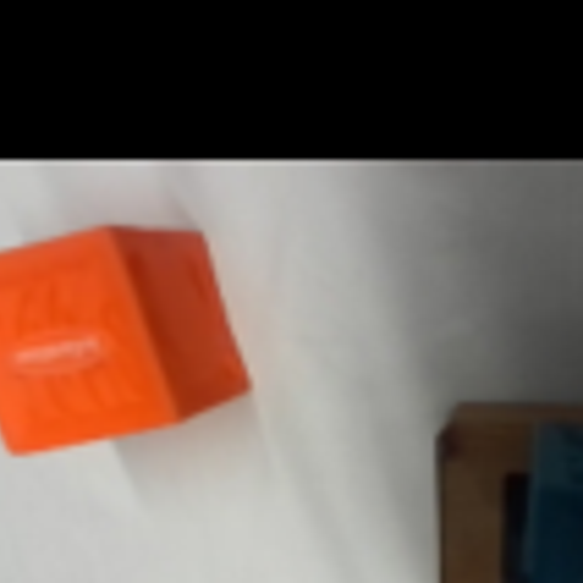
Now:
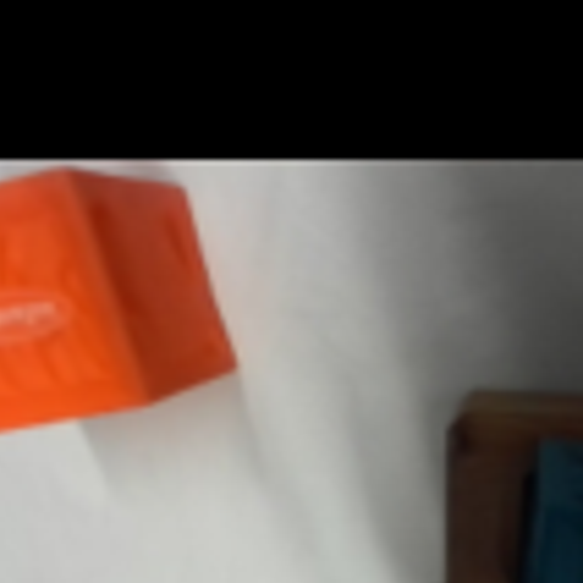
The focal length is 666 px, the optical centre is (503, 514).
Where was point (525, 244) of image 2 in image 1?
[502, 274]
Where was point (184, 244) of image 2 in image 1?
[204, 283]
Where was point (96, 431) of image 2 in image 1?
[129, 449]
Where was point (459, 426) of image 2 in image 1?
[447, 433]
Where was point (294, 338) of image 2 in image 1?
[301, 361]
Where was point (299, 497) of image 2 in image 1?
[308, 503]
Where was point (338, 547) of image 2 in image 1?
[344, 546]
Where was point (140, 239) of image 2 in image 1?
[168, 281]
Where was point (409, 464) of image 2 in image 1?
[406, 470]
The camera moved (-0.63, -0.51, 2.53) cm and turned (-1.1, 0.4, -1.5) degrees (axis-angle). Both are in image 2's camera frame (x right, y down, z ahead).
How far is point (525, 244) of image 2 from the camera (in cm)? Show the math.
Match in image 1: (502, 274)
Lens distortion: small
With the camera's turn undone = (502, 274) rotated by (1.1, -0.4, 1.5) degrees = (504, 259)
Parallax in x = 504 - 525 = -21 px
Pixels from centre = 504 - 503 = 1 px
Depth = (focal length × move right - pixels from centre × move ahead) / parallax = (666 × (-0.63) - 1 × 2.53) / (-21) = (-419.58 - 2.53) / (-21) = -422.11 / (-21) = 20.1 cm
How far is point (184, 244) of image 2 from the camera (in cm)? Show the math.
Match in image 1: (204, 283)
Lens distortion: small
With the camera's turn undone = (204, 283) rotated by (1.1, -0.4, 1.5) degrees = (203, 260)
Parallax in x = 203 - 184 = 19 px
Pixels from centre = 203 - 503 = -300 px
Depth = (focal length × move right - pixels from centre × move ahead) / parallax = (666 × (-0.63) - (-300) × 2.53) / 19 = (-419.58 - (-759)) / 19 = 339.42 / 19 = 17.9 cm
